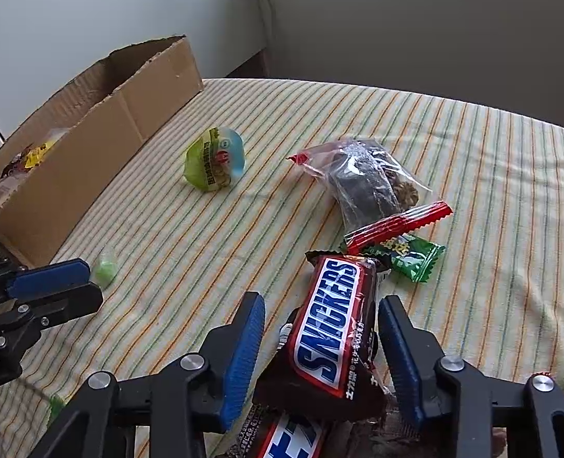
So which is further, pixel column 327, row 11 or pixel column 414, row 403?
Pixel column 327, row 11
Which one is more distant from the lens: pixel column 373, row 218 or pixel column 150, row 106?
Pixel column 150, row 106
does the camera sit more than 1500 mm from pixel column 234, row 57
No
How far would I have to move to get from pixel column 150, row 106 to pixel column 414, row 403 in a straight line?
283 mm
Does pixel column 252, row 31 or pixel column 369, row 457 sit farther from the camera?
Pixel column 252, row 31
